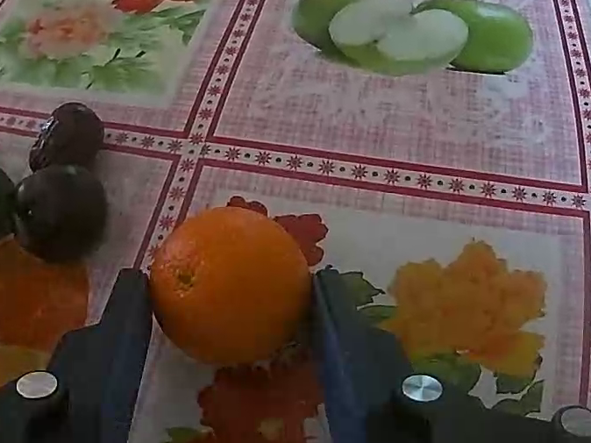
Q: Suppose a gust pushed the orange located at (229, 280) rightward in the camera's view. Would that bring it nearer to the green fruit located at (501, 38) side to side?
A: Yes
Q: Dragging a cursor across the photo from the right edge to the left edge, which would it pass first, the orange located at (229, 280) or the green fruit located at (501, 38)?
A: The green fruit
